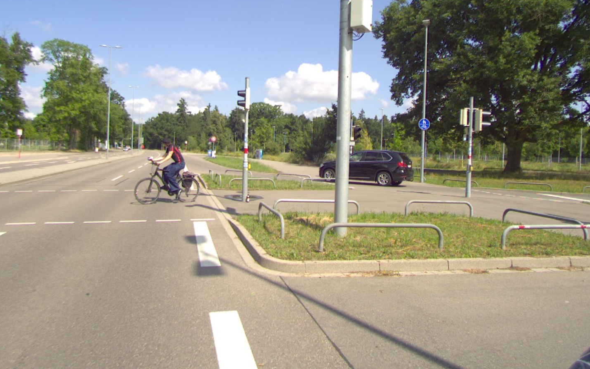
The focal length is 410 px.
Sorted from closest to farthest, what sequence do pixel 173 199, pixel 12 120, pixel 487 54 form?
pixel 173 199, pixel 487 54, pixel 12 120

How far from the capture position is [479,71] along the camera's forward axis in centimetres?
2548

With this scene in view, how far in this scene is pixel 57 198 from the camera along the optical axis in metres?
11.4

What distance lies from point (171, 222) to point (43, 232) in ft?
7.42

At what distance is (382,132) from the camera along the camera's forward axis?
67072 mm

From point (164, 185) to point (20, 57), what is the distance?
80.4m

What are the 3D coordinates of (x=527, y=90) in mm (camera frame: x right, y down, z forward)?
(15977, -6297, 29635)

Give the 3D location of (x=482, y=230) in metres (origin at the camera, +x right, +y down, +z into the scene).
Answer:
(3.40, 0.79, 7.94)

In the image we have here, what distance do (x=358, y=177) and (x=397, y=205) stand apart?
9274 millimetres

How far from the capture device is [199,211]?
9.64 metres

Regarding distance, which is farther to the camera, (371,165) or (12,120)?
(12,120)

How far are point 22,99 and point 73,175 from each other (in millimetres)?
63767

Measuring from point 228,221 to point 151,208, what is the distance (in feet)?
8.43

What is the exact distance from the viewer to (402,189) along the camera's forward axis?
18.0 meters

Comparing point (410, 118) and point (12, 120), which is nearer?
point (410, 118)

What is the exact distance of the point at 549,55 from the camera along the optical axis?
2918 cm

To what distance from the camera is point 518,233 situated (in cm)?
782

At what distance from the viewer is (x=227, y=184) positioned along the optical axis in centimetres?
1599

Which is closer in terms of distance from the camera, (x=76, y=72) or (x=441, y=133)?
(x=441, y=133)

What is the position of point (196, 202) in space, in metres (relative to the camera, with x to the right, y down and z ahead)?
(-2.70, 0.48, 11.12)

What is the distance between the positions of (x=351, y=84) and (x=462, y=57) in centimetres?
2204

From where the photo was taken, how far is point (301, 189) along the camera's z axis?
15675 mm

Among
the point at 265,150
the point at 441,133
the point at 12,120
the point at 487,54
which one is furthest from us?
the point at 12,120
